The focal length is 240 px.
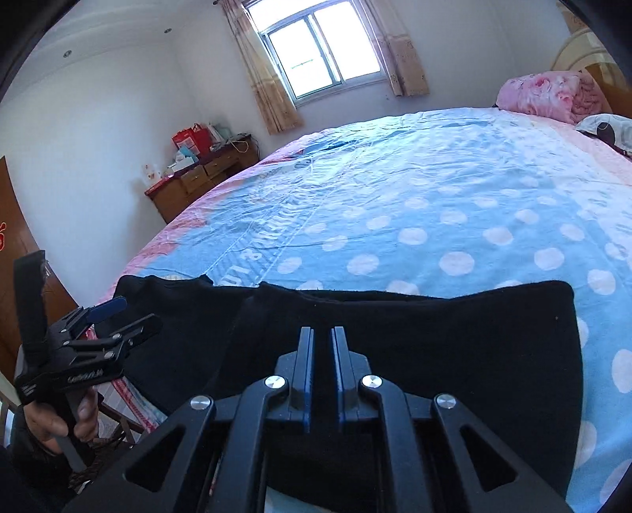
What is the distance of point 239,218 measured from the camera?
0.49 metres

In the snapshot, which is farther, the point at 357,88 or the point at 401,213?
the point at 357,88

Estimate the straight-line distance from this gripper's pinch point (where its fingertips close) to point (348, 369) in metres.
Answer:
0.04

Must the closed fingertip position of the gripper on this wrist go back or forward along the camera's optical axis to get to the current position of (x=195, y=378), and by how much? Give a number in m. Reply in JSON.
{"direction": "forward", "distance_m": 0.056}

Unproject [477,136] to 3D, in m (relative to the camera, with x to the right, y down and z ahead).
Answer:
(0.399, -0.340, 0.443)

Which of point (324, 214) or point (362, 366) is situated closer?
point (362, 366)

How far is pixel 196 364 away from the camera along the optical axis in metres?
0.20

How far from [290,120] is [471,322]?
2552mm

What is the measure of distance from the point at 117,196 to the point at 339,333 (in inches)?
98.14

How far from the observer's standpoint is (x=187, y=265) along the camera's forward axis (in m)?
0.39

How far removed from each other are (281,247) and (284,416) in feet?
0.89

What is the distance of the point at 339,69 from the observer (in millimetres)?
1743

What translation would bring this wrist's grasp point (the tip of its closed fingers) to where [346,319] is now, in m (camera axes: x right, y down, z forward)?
(0.016, -0.006, 0.022)

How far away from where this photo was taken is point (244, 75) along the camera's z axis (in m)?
1.90

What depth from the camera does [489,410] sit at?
0.285 feet

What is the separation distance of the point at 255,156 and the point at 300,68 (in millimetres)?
1132

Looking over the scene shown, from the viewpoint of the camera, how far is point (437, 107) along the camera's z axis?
5.304 ft

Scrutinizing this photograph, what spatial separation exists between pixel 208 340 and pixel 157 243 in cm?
52.5

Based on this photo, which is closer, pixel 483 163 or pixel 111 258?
pixel 483 163

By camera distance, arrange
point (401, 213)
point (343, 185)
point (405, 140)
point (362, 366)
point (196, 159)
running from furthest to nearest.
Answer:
point (196, 159)
point (405, 140)
point (343, 185)
point (401, 213)
point (362, 366)

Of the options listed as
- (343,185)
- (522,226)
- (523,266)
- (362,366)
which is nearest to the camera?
(362,366)

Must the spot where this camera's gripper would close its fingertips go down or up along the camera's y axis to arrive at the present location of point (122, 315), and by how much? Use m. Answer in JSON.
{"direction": "down", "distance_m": 0.034}

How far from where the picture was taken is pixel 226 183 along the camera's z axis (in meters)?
0.77

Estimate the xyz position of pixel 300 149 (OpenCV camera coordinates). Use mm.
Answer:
(-80, -536, 971)

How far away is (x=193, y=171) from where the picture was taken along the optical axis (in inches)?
70.28

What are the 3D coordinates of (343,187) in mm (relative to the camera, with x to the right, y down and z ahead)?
(46, -152, 422)

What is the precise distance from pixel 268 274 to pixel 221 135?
9.460ft
